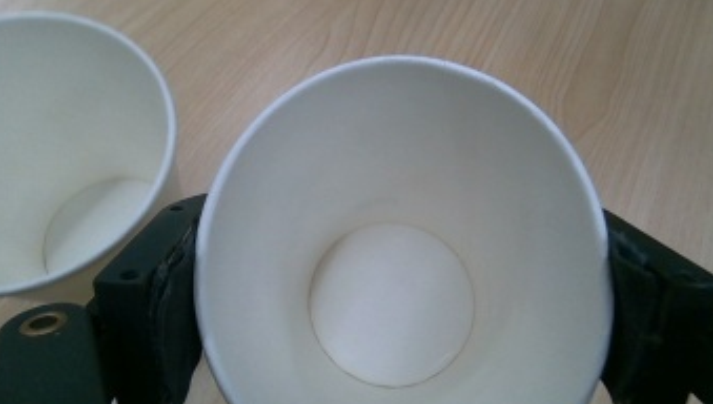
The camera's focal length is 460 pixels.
(1) Distance of the white paper cup near (402, 280) from the lens in cm? Digits only.
Solution: 13.5
(2) I need to know which of the point at (594, 81) and the point at (432, 268) is farther from the camera.
Solution: point at (594, 81)
(3) Please give distance of the point at (266, 318) from the white paper cup near (402, 280). Answer in cm. Digits only.
Solution: 5.1
